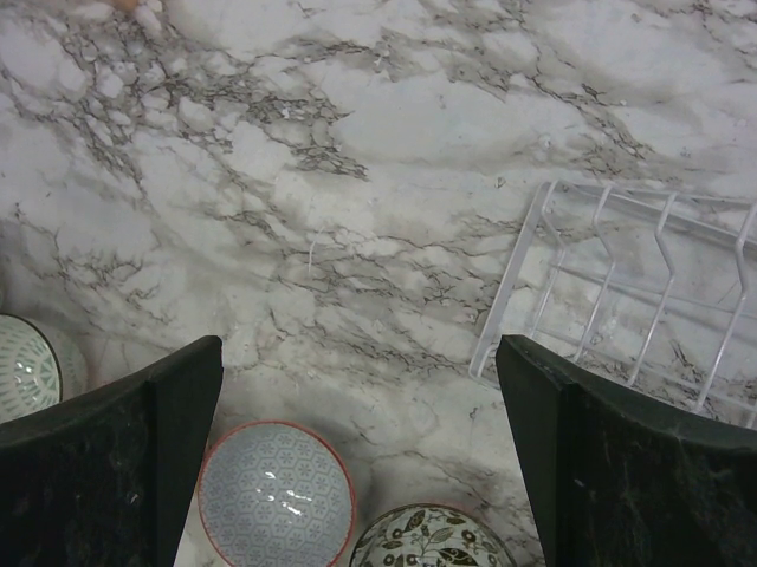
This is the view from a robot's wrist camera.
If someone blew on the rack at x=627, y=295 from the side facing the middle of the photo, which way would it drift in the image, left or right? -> right
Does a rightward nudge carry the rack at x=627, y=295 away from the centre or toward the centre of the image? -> away from the centre
